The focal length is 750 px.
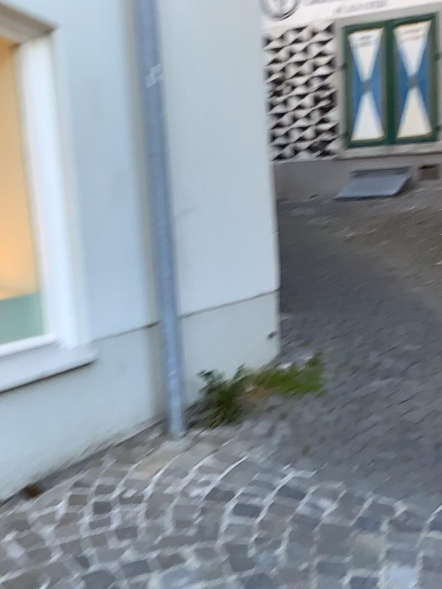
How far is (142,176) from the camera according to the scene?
2968mm

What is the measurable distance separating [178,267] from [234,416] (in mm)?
679

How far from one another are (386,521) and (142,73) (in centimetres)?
187

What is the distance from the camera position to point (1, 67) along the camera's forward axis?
2800 millimetres

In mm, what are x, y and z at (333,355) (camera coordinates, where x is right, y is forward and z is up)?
(577, 3839, -317)

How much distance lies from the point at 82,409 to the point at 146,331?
0.44m

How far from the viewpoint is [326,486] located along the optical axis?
103 inches

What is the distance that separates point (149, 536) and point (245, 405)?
1074 mm

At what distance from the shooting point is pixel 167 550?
2.22 meters

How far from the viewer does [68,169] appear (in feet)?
8.90

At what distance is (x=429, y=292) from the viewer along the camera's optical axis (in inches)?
186

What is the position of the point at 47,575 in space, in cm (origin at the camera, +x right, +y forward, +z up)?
(-49, 212, -79)

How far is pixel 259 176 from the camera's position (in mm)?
3534

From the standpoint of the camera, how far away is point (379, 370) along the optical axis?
3.65 meters

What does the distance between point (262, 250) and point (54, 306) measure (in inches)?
45.9

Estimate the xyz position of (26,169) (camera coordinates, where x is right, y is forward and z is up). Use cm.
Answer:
(-70, 273, 45)

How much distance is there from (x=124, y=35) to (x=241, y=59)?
792 mm

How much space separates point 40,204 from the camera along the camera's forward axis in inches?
107
